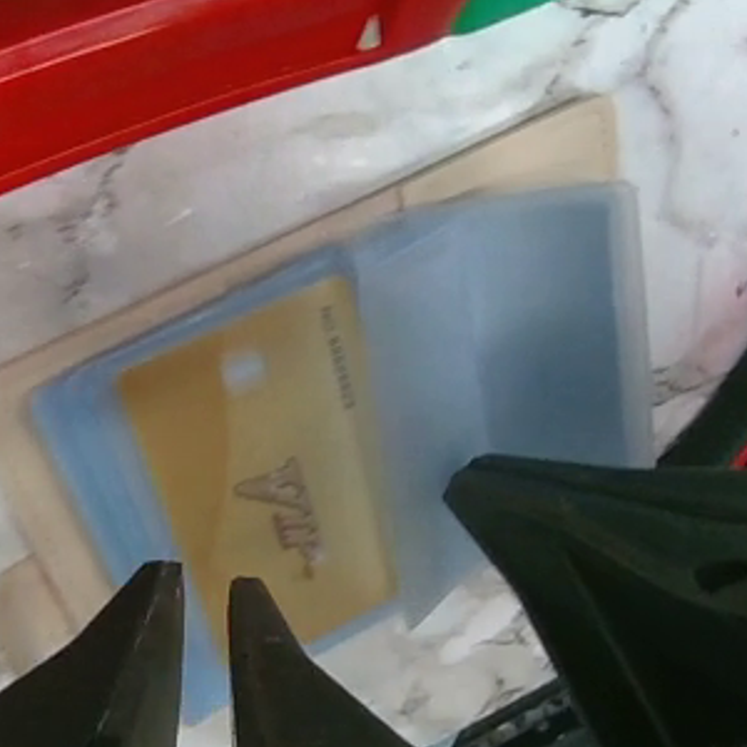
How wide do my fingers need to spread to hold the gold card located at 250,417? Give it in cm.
5.0 cm

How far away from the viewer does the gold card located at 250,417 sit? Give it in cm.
20.9 cm

